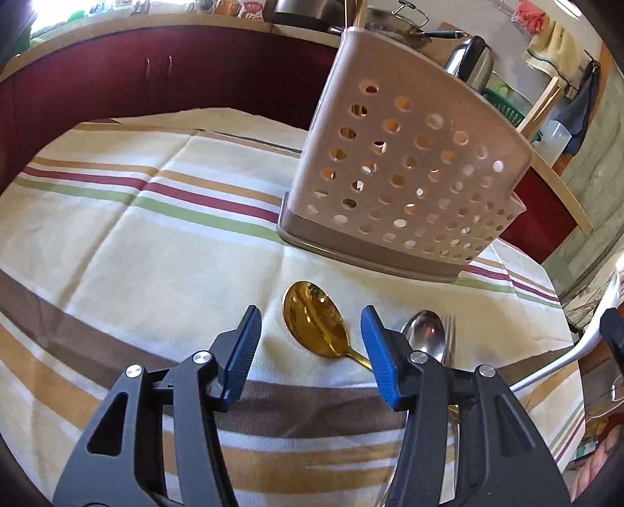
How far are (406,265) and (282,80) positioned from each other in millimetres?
761

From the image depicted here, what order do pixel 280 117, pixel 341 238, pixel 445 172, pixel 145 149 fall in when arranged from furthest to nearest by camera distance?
pixel 280 117
pixel 145 149
pixel 341 238
pixel 445 172

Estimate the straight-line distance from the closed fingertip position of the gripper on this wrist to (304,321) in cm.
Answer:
0.6

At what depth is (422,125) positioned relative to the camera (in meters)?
0.103

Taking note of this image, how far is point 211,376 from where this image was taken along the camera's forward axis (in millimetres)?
69

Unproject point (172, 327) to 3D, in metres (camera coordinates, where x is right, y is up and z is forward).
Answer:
(-0.076, -0.042, 0.112)

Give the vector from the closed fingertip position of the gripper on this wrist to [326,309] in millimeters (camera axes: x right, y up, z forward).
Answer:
(9, 1, 8)

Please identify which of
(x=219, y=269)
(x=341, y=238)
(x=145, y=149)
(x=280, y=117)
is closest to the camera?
(x=219, y=269)

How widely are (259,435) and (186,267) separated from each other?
0.107 meters

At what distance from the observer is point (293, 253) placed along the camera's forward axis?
173 mm

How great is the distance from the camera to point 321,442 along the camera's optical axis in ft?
0.317

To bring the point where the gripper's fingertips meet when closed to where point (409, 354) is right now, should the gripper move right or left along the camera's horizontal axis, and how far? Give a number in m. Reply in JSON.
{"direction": "right", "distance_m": 0.037}

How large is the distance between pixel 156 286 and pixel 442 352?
19.0cm

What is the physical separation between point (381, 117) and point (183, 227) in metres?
0.147

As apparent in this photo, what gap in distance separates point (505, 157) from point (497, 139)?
0.052 feet

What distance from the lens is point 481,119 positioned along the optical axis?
0.091 meters

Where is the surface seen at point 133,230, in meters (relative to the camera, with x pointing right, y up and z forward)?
(-0.128, 0.016, 0.138)

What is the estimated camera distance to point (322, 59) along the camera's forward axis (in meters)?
0.538

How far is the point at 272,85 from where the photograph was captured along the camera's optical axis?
0.679 m

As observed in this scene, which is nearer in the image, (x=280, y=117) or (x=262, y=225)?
(x=262, y=225)

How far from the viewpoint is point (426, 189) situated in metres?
0.133

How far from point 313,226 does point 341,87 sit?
0.095 meters

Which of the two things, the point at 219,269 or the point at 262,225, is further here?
the point at 262,225

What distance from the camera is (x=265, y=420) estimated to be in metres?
0.097

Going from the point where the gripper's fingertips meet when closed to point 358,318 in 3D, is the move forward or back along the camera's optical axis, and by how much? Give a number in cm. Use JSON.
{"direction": "forward", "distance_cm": 2.4}

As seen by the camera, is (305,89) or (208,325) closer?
(208,325)

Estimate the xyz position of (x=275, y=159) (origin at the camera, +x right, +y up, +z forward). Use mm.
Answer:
(-40, 102, 248)
